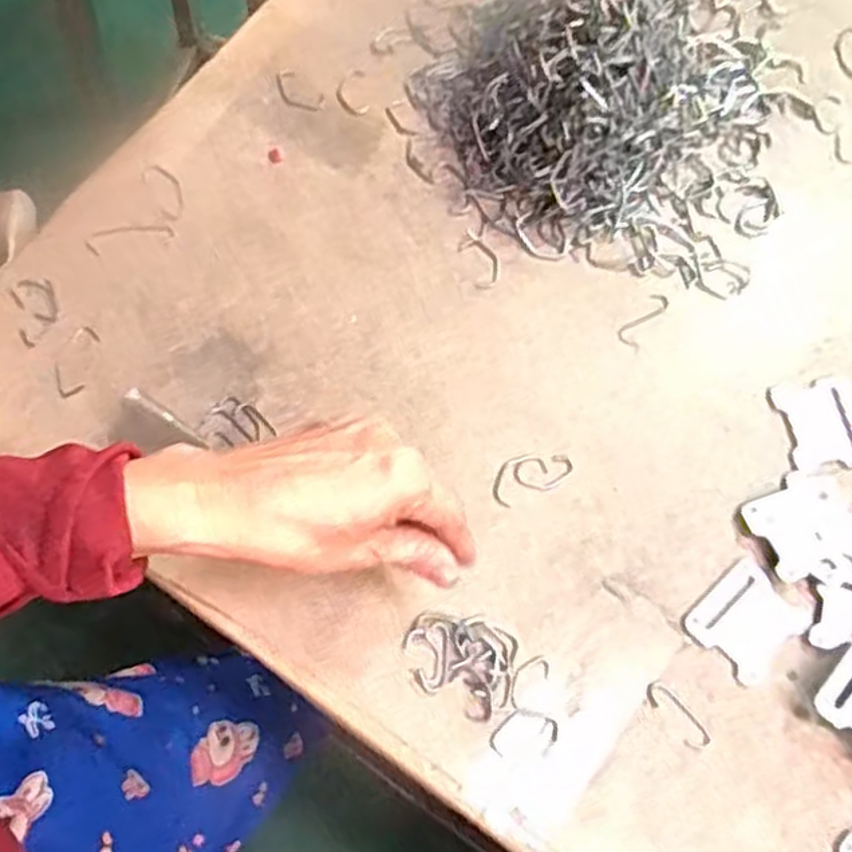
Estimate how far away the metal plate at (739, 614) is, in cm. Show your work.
Endpoints: (693, 605), (770, 673)
True size: about 5.1 cm
Size in the image = sqrt((770 - 693)^2 + (673 - 605)^2) = 103 px
Focal length: about 870 px
Depth = focal length * true size / size in the image = 870 * 5.1 / 103 = 43.1 cm
